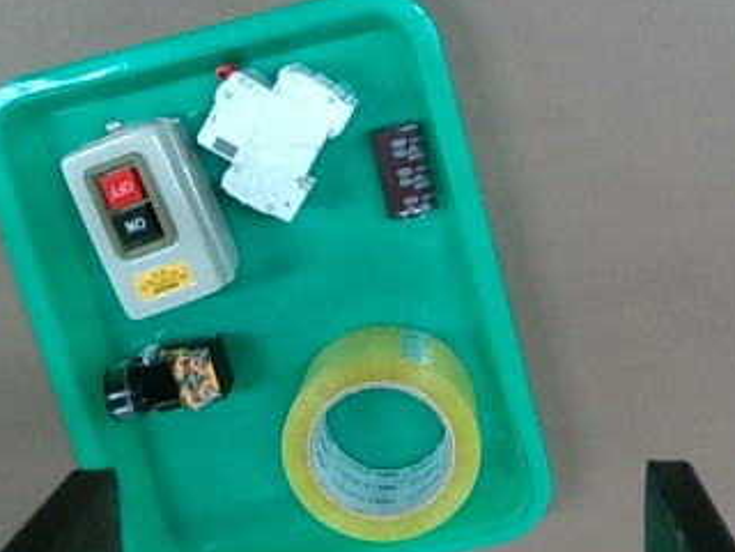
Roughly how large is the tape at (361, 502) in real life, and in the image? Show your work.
True size ~ 12.0 cm
Edges: (382, 327), (382, 541)
Apparent size = 541 - 327 = 214 px
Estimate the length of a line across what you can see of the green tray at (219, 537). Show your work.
True size ~ 26.1 cm
Edges: (48, 365), (493, 248)
Apparent size = sqrt((493 - 48)**2 + (365 - 248)**2) = 460 px
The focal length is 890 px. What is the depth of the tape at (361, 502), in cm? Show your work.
Distance = focal length * true size / apparent size = 890 * 12.0 / 214 = 49.9 cm
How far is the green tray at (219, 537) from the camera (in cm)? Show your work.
Distance = focal length * true size / apparent size = 890 * 26.1 / 460 = 50.5 cm
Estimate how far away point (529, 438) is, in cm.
51.3
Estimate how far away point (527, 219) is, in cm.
52.1
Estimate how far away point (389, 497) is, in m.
0.516
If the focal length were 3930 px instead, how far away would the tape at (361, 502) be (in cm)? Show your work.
Distance = focal length * true size / apparent size = 3930 * 12.0 / 214 = 220.4 cm
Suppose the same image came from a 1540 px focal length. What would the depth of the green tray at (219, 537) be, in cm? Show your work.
Distance = focal length * true size / apparent size = 1540 * 26.1 / 460 = 87.4 cm
